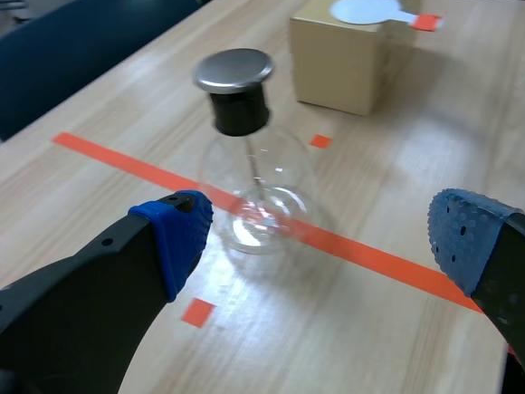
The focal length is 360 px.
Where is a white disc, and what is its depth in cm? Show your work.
Pixel: (360, 9)
Edge pixels: (330, 9), (399, 9)
Span in pixels = 399 - 330 = 69 px
Actual span ≈ 7.0 cm
Depth = focal length × actual span / span in pixels = 360 × 7.0 / 69 = 36.5 cm
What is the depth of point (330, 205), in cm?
33.0
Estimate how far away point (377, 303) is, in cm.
26.4
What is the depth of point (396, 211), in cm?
31.7
